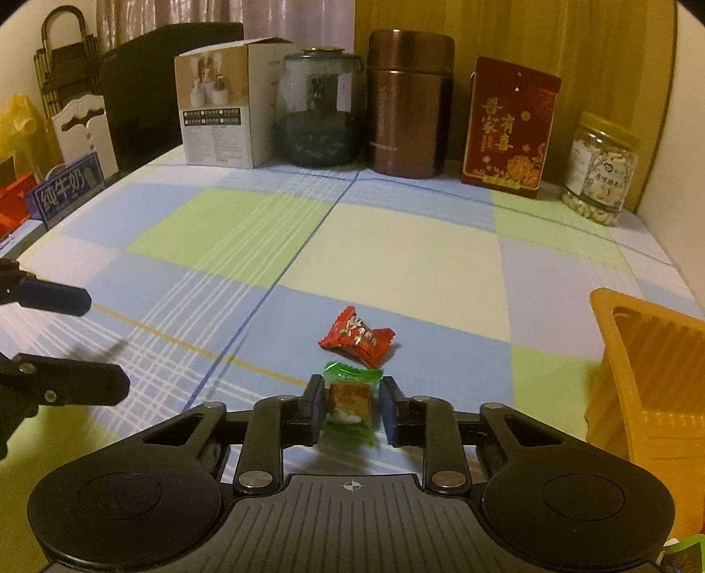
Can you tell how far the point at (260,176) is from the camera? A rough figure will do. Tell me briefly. Around 39 centimeters.
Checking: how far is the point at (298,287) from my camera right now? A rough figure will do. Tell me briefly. Approximately 24 centimeters.
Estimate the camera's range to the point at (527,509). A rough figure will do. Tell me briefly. 4 centimeters or so.
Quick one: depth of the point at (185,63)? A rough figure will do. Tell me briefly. Depth: 32 centimeters.
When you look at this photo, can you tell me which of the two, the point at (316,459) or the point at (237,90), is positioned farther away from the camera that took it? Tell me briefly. The point at (237,90) is deeper.
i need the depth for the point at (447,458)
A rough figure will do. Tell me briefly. That's 6 centimeters.
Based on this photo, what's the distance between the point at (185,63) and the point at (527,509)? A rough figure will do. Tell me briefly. About 53 centimeters, straight-line.
